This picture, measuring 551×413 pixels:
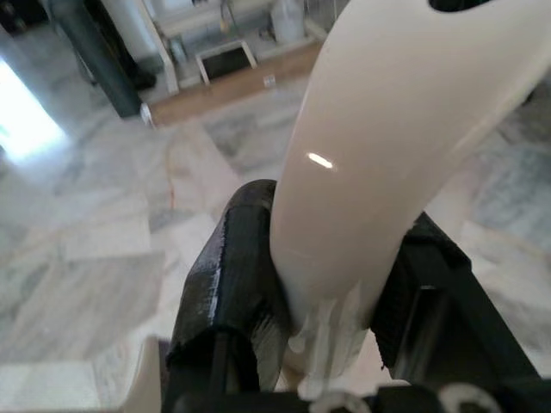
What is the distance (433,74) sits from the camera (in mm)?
73

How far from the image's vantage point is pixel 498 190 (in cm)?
91.9

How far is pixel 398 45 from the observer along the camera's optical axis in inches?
2.91

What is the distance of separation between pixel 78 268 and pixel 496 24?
118.8 centimetres

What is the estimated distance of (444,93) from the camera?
7.3 cm

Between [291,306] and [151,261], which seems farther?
[151,261]

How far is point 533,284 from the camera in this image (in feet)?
2.555

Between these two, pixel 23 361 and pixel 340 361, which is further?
pixel 23 361

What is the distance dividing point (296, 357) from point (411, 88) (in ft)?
0.209

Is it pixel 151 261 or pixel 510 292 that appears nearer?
pixel 510 292

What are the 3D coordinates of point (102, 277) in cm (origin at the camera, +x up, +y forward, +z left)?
(-21.7, 100.2, 50.1)

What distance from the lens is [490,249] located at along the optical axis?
83.4 cm

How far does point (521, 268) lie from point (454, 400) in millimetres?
893

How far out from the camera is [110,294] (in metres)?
0.957

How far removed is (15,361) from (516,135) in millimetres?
1503

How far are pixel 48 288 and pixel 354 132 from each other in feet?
3.894

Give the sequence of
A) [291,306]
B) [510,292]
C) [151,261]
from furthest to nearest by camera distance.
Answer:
[151,261] → [510,292] → [291,306]

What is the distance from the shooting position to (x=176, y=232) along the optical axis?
1054 millimetres

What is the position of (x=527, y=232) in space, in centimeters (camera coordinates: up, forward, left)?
(-7.4, 83.9, -60.7)

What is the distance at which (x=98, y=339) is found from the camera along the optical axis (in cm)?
88.1

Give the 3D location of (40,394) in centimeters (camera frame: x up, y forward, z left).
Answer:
(-45.5, 82.5, 55.5)

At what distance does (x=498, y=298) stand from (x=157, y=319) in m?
0.810

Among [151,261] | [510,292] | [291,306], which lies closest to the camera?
[291,306]
